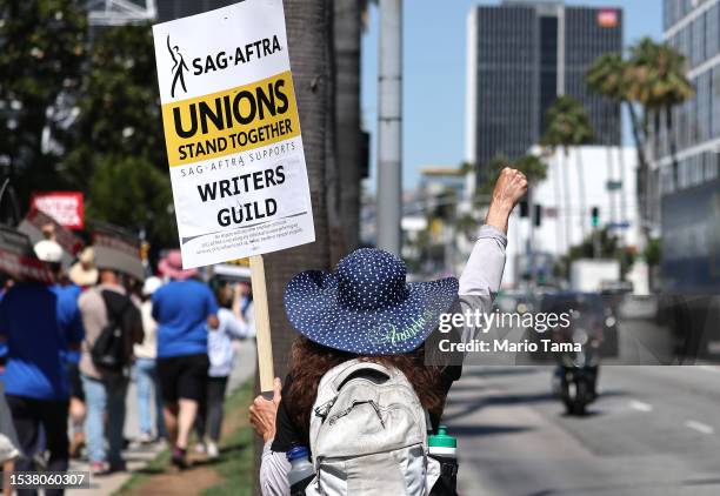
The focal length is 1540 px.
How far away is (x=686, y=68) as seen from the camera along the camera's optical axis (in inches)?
3147

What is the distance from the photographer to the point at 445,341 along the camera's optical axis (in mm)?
4512

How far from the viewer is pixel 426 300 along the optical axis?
4098 mm

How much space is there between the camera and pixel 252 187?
17.1ft

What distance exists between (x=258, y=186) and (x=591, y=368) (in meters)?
15.4

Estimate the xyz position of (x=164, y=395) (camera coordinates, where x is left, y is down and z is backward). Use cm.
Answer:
(166, 125, -1305)

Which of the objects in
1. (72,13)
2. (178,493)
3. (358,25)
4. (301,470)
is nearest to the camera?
(301,470)

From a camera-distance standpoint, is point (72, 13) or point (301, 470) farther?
point (72, 13)

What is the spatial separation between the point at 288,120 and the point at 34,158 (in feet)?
133

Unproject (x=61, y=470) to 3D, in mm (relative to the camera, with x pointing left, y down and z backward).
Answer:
(1713, 1281, -8836)

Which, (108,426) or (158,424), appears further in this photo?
(158,424)

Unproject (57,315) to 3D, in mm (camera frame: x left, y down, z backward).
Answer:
(1782, 398, -9047)

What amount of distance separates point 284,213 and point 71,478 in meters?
2.73

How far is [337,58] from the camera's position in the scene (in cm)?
1543

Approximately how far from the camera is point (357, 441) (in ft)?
11.9

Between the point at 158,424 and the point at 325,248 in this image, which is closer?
the point at 325,248

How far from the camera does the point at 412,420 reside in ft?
12.2

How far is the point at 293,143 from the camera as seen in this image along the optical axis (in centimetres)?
529

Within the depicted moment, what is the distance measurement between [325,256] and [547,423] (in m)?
12.8

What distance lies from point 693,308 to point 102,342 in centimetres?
771

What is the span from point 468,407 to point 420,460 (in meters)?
20.0

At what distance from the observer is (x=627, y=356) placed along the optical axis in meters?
5.64

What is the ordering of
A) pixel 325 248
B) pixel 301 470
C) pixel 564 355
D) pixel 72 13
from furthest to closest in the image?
pixel 72 13, pixel 325 248, pixel 564 355, pixel 301 470
